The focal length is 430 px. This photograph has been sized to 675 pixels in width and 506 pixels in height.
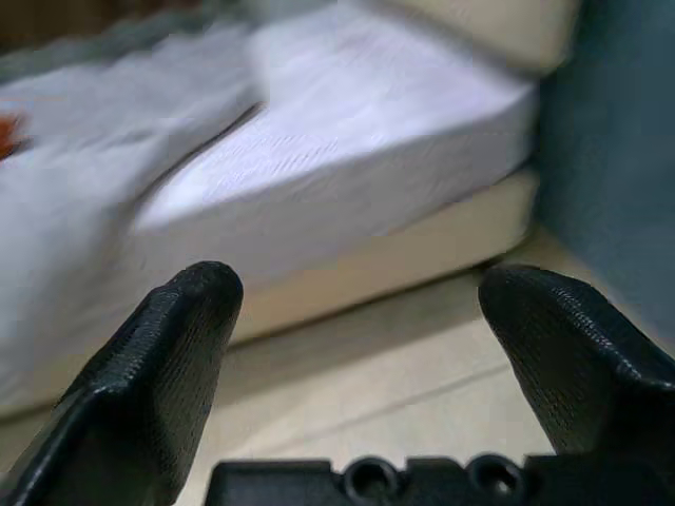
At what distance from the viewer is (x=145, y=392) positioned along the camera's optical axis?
0.197ft

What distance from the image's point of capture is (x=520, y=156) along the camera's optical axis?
2.596ft

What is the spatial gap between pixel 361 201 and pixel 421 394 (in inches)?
15.79

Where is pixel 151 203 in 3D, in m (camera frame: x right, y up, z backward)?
(-0.293, 0.070, -0.677)

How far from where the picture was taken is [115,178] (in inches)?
26.12

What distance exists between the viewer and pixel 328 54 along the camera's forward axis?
1.008 meters

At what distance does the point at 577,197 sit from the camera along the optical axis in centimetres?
84.4

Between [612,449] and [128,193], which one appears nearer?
[612,449]

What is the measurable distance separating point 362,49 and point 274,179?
0.493 m

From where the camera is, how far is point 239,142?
30.20 inches

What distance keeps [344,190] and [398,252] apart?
18.4cm

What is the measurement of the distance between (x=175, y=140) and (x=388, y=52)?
1.666 ft

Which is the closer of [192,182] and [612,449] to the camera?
[612,449]

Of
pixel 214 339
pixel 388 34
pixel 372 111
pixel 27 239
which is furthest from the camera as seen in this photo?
pixel 388 34

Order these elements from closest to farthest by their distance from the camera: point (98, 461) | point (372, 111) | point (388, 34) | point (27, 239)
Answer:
point (98, 461)
point (27, 239)
point (372, 111)
point (388, 34)

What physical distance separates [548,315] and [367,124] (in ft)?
2.263

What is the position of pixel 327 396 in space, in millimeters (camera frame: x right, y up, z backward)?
(-18, -303, -869)

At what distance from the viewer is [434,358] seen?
0.882m

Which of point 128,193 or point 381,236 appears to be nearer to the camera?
point 128,193

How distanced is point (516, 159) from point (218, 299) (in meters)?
0.804

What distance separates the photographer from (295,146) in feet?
2.384

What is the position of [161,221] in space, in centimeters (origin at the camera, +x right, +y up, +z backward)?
(-27.3, 4.1, -67.0)

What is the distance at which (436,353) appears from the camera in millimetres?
889
